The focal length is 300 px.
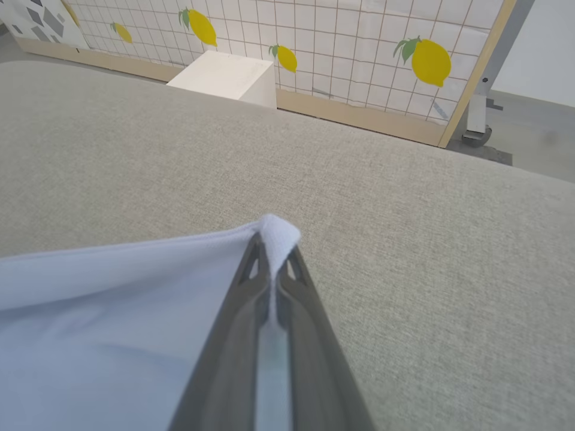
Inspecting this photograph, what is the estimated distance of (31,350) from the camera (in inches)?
5.77

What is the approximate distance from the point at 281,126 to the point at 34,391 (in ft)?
0.870

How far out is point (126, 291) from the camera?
157 mm

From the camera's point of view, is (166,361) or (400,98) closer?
(166,361)

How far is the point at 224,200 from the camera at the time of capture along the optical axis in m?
0.222

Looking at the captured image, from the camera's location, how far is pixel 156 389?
13.9cm

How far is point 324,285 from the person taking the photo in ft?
0.594

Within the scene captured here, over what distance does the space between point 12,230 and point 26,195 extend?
0.122 ft

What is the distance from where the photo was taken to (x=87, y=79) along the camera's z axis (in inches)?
14.26

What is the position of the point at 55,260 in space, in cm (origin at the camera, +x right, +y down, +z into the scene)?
(-13.2, 2.6, 15.7)

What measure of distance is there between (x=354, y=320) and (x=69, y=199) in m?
0.230

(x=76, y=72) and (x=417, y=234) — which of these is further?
(x=76, y=72)

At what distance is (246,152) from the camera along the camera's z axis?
0.849ft

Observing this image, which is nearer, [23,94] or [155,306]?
[155,306]

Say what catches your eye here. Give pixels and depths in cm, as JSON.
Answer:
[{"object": "white box", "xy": [229, 75], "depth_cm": 76.1}]

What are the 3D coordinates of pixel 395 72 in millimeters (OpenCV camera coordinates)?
(244, -324, 686)

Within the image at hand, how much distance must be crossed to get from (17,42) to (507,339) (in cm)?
199.0

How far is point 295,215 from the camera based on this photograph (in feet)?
0.701
